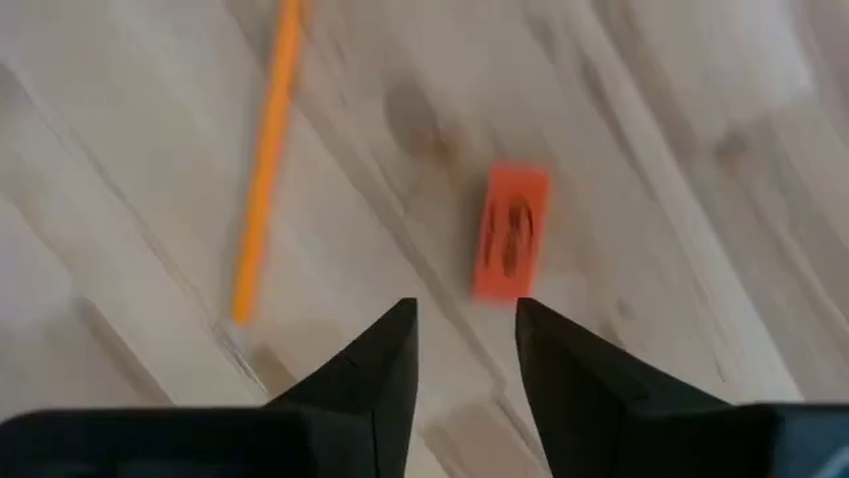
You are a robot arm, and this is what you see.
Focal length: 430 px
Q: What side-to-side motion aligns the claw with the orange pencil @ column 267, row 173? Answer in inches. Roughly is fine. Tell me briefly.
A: About 3 inches left.
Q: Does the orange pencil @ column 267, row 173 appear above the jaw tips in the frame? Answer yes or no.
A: Yes.
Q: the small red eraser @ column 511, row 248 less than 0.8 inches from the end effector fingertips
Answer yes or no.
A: no
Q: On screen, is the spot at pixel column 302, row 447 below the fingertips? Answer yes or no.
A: Yes.
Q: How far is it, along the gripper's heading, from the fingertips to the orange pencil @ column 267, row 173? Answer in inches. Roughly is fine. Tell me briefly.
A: The orange pencil @ column 267, row 173: 2 inches.
